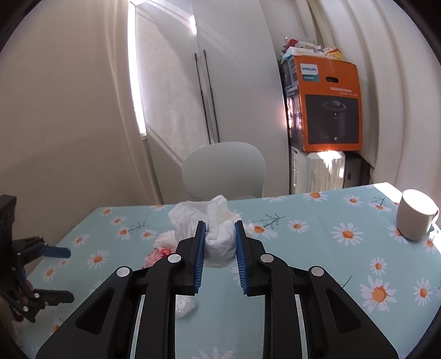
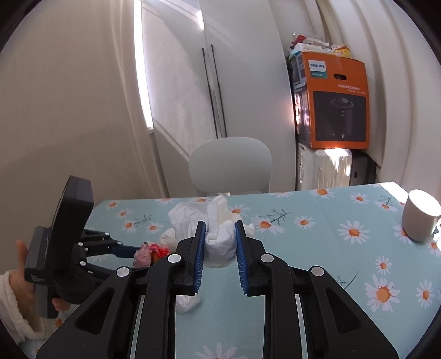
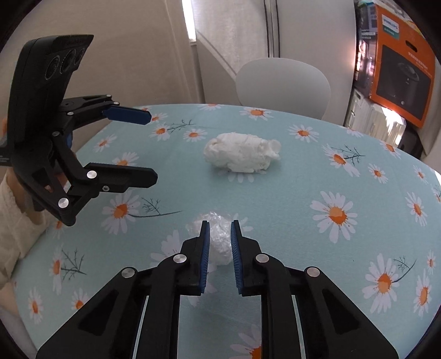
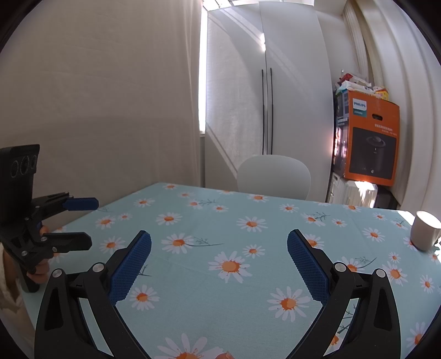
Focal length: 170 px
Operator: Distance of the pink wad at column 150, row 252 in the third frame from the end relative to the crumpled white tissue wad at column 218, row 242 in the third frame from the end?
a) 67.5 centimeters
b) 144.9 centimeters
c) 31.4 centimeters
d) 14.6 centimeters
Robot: d) 14.6 centimeters
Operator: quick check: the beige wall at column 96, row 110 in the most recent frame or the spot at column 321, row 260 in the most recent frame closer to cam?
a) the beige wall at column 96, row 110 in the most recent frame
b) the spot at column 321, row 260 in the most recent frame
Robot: b) the spot at column 321, row 260 in the most recent frame
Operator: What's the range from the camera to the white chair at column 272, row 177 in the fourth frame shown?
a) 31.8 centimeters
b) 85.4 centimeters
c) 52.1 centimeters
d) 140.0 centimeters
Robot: b) 85.4 centimeters
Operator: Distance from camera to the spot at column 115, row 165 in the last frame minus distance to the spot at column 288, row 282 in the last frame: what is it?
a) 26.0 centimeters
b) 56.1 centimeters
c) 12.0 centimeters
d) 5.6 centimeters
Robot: a) 26.0 centimeters
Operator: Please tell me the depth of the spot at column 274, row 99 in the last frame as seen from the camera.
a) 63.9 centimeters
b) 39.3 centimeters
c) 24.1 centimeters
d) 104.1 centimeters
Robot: d) 104.1 centimeters
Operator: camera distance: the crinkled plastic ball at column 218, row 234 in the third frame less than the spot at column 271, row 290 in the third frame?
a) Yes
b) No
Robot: b) No
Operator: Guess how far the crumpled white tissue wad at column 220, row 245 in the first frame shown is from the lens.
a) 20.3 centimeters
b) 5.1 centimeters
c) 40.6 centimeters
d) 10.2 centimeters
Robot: d) 10.2 centimeters
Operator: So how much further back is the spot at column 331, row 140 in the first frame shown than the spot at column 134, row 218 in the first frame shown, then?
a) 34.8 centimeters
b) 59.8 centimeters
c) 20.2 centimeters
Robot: a) 34.8 centimeters
